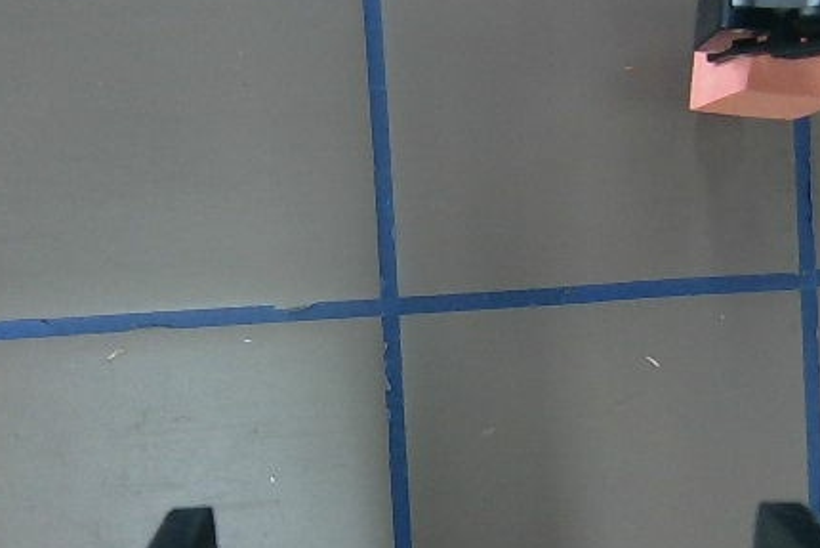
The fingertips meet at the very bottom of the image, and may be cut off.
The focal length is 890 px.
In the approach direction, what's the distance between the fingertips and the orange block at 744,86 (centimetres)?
29.6 centimeters.

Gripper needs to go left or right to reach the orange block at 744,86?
Right.

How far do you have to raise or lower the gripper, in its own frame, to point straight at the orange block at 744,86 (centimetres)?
8.7 centimeters up.

